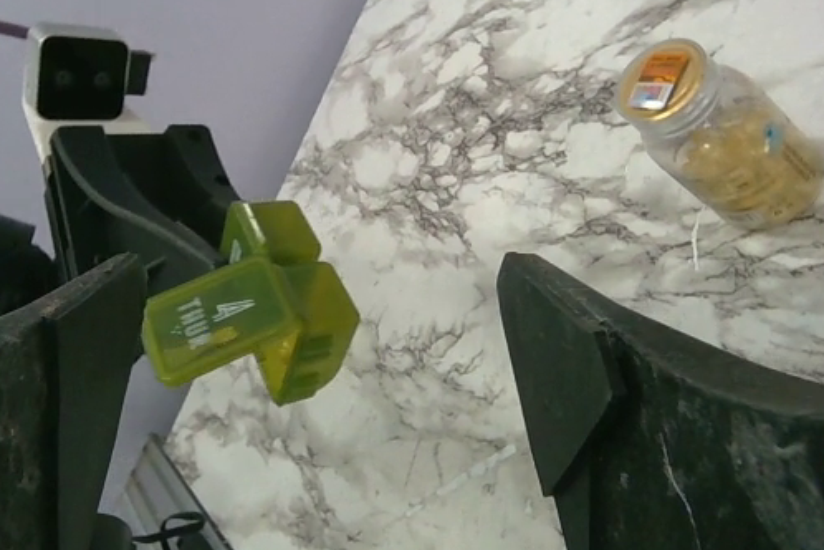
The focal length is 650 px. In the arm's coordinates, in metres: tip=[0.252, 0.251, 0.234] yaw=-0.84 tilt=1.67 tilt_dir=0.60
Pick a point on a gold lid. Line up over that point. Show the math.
Gold lid: at (689, 80)
Spot straight below the gripper: (791, 506)
Gap right in the picture ≈ 0.070 m (as if seen from straight overhead; perspective puts the point's pixel left of the landing spot)
Gap up in the picture ≈ 0.112 m
Picture right, in the arm's axes = (cos(yaw), sin(yaw)) = (cos(-0.84), sin(-0.84)) = (0.667, -0.745)
Picture up, in the arm's axes = (-sin(yaw), cos(yaw)) = (0.745, 0.667)
Move = gap right * picture right + gap up * picture up = 0.070 * (0.667, -0.745) + 0.112 * (0.745, 0.667) = (0.130, 0.023) m
Target = tip + move = (0.252, 0.251) + (0.130, 0.023) = (0.382, 0.274) m
Distance to move = sqrt(0.130^2 + 0.023^2) = 0.132 m
Lined up already (within 0.02 m)? 0.132 >= 0.02, so no
